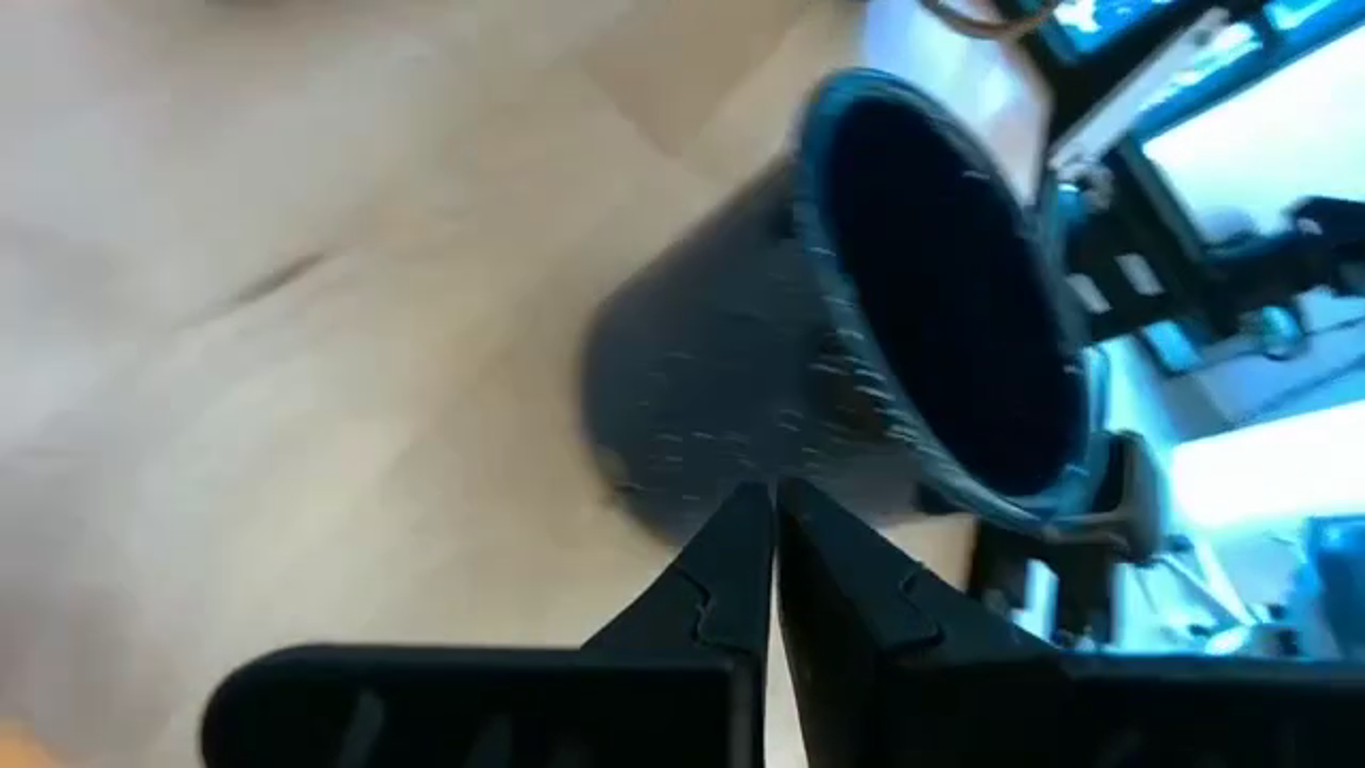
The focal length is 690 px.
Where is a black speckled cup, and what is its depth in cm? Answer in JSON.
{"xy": [841, 344], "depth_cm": 11.8}
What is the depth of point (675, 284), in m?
0.164
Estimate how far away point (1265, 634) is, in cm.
220.6
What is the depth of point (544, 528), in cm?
16.5
